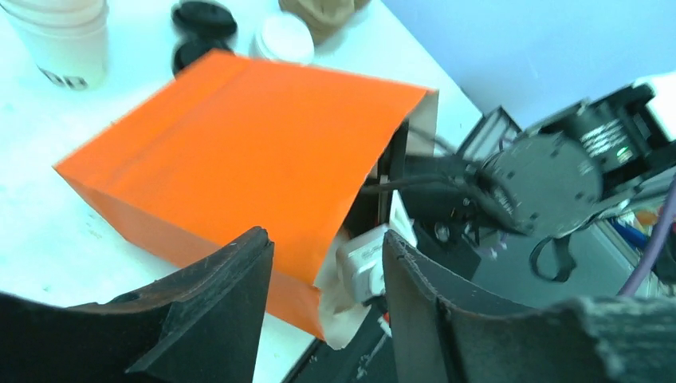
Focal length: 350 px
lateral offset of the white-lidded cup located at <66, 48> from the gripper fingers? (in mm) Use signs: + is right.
-257
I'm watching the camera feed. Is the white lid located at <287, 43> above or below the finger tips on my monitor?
above
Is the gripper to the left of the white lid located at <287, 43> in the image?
no
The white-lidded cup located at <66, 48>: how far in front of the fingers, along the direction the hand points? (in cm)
23.2
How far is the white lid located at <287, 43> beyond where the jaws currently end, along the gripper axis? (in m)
0.405
